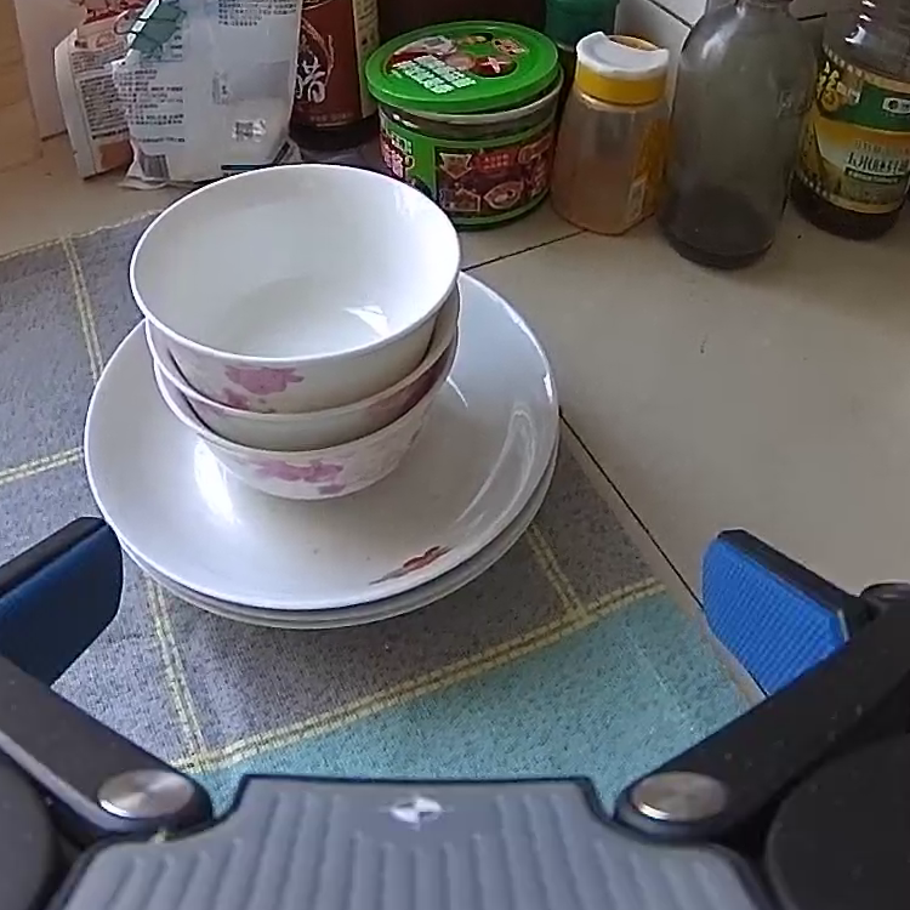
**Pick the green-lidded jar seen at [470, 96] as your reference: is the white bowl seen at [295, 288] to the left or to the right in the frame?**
left

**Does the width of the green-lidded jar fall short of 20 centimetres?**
yes

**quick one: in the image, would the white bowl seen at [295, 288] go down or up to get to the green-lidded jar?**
up

